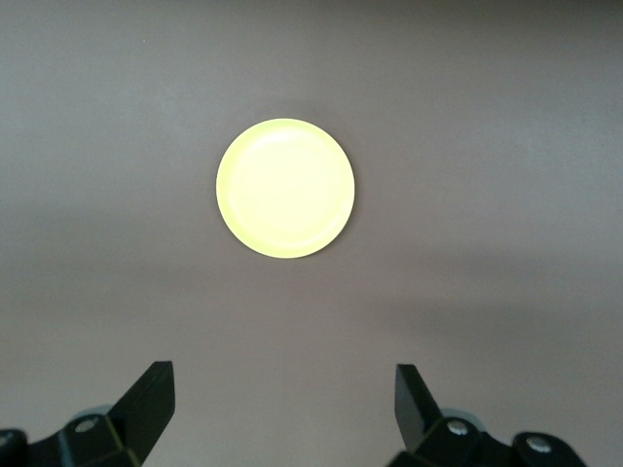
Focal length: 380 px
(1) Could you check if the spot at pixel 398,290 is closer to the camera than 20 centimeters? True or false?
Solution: false
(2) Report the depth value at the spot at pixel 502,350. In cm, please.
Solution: roughly 53.4 centimeters
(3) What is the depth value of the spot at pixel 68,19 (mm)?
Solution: roughly 506 millimeters
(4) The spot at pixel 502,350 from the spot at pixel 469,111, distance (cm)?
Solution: roughly 33.6 centimeters
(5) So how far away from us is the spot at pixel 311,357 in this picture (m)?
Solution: roughly 0.558 meters
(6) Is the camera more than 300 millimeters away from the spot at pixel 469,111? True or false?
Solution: true
